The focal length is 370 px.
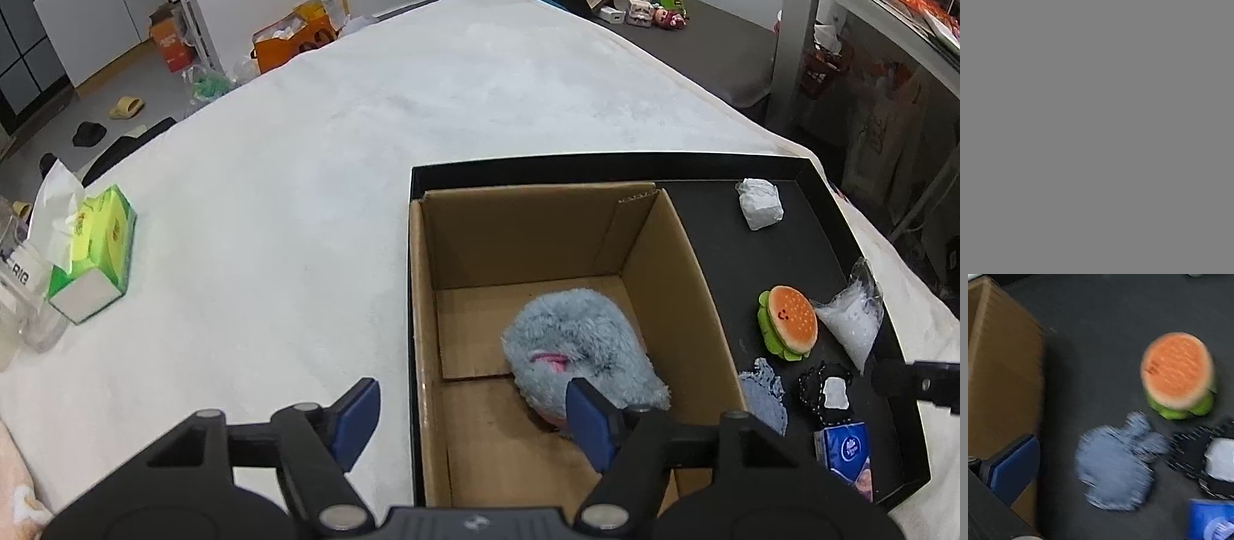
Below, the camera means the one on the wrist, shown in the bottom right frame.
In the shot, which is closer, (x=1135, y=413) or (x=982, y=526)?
(x=982, y=526)

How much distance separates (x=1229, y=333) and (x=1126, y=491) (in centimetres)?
14.5

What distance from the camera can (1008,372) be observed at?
277 mm

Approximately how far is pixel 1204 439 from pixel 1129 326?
5.12 inches

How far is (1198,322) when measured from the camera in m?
0.288

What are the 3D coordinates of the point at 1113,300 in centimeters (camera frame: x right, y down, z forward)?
(1.1, -10.1, 33.8)

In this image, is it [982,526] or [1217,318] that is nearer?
[982,526]

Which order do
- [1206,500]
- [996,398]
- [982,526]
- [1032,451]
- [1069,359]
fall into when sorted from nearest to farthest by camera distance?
[982,526] → [1032,451] → [1206,500] → [996,398] → [1069,359]

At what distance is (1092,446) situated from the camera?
273 millimetres

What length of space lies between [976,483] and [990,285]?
0.226 m

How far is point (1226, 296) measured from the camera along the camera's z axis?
283 millimetres

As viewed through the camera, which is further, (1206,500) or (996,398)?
(996,398)

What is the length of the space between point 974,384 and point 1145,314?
0.525 feet

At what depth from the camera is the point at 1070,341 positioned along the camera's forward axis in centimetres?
34.4

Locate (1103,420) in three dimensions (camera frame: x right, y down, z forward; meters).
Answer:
(0.002, 0.010, 0.296)

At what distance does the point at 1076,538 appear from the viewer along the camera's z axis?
0.883 ft

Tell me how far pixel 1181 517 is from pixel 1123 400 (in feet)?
0.343

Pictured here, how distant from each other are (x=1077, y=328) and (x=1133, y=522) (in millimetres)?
188

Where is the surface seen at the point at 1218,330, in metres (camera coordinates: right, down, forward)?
(0.093, -0.060, 0.277)

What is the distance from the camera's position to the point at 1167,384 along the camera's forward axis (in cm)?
24.9

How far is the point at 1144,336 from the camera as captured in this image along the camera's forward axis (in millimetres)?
306

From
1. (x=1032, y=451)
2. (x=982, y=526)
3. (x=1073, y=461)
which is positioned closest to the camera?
(x=982, y=526)

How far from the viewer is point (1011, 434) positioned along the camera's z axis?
268mm
